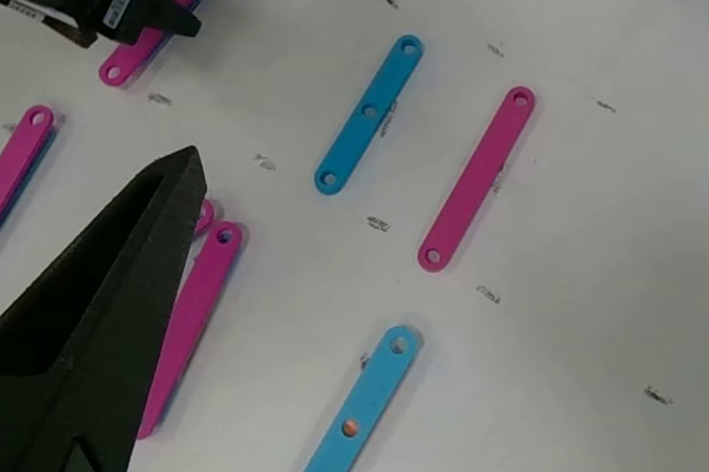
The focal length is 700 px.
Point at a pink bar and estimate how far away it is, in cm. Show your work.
Position in the image: (485, 164)
Edges: (426, 269), (528, 89)
Size in pixels = sqrt((528 - 426)^2 + (269 - 89)^2) = 207 px
True size ≈ 13.0 cm
Depth = focal length * true size / size in pixels = 700 * 13.0 / 207 = 44.0 cm
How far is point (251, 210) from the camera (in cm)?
42.4
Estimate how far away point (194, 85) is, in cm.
45.7
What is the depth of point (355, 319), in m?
0.40
